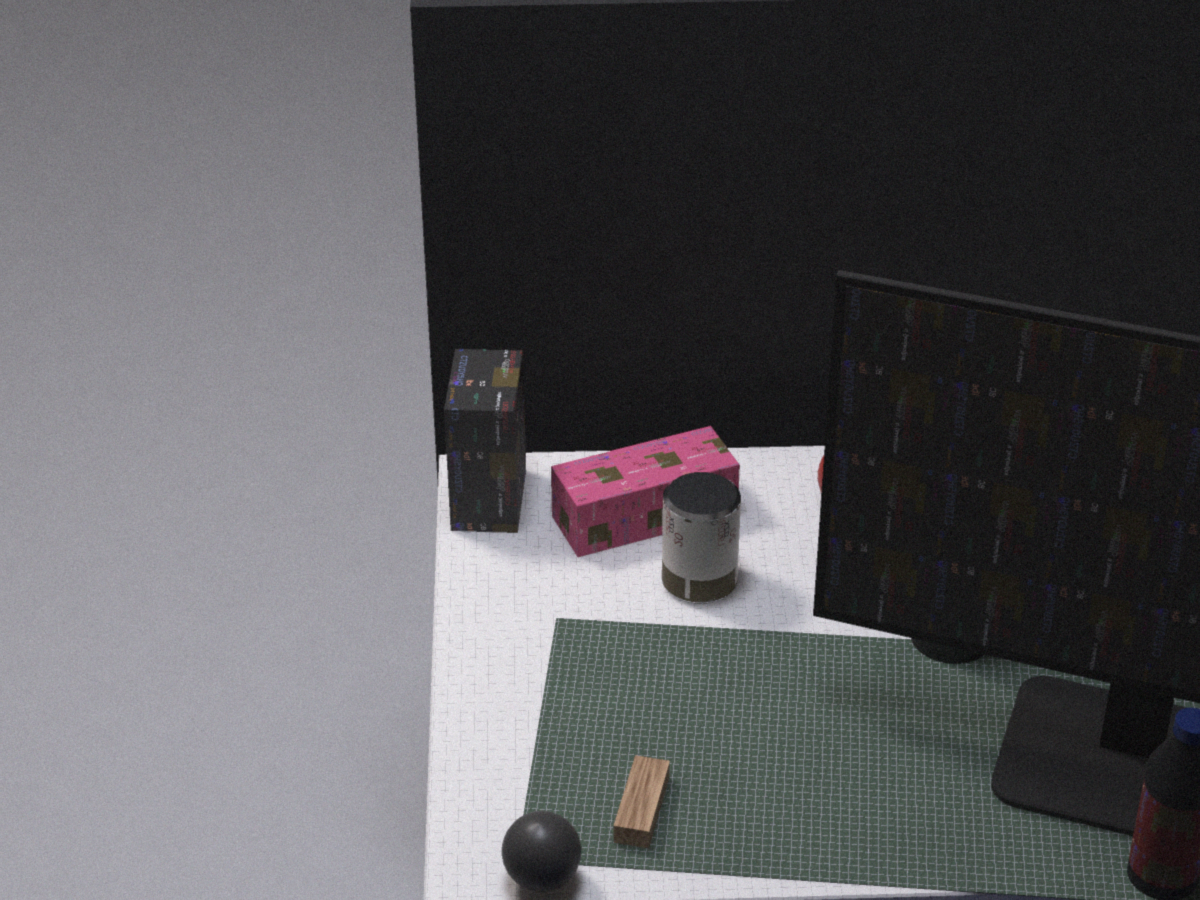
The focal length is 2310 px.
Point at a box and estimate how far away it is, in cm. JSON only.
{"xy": [485, 440], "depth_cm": 224.9}
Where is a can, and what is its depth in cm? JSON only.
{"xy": [700, 537], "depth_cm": 217.6}
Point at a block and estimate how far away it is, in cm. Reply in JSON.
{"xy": [641, 801], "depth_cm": 199.0}
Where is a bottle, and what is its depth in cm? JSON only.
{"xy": [1170, 816], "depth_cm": 186.8}
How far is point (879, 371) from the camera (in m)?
1.89
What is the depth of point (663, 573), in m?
2.24
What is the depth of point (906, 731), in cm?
208.7
